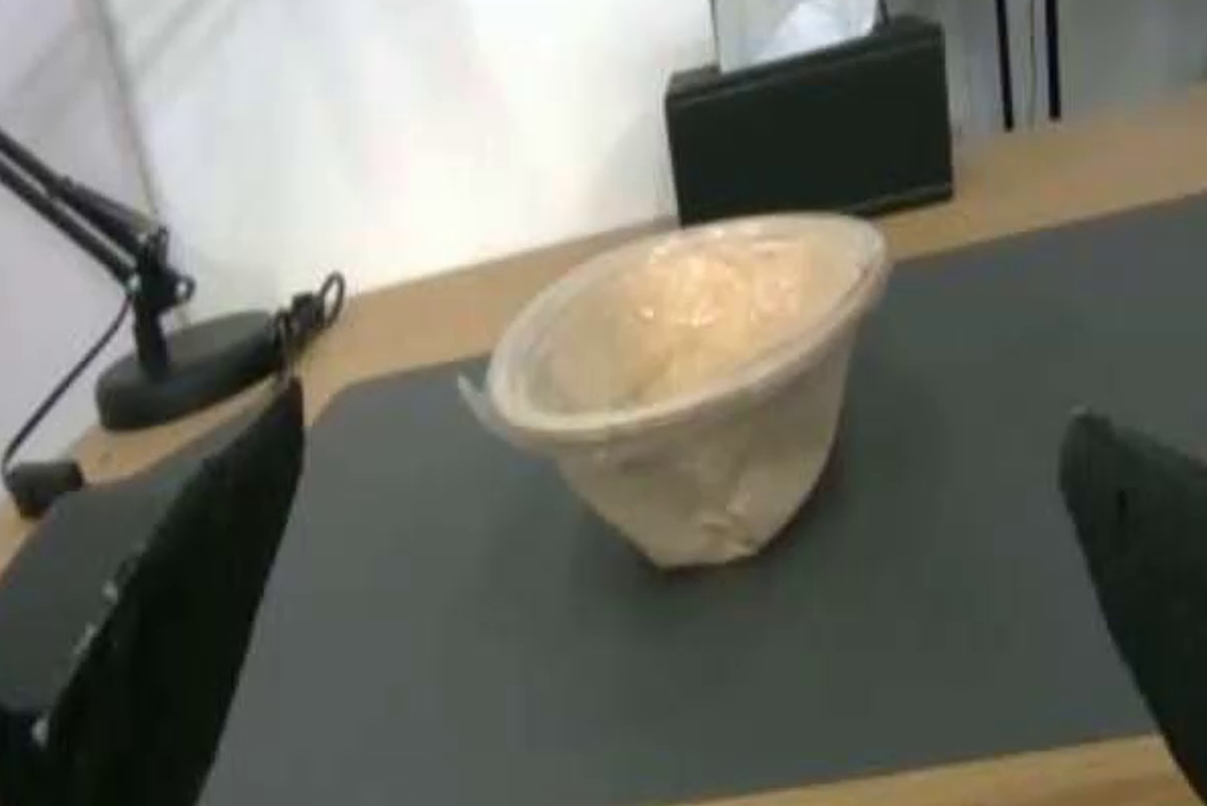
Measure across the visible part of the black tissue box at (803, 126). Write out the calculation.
True size ≈ 19.3 cm
Edges: (671, 145), (948, 107)
Size in pixels = sqrt((948 - 671)^2 + (145 - 107)^2) = 280 px
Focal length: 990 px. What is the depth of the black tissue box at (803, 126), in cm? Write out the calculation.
Depth = focal length * true size / size in pixels = 990 * 19.3 / 280 = 68.2 cm
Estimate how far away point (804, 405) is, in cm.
34.7
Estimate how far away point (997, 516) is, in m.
0.360
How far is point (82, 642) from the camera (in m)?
0.082
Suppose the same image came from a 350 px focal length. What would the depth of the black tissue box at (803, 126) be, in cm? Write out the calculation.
Depth = focal length * true size / size in pixels = 350 * 19.3 / 280 = 24.1 cm
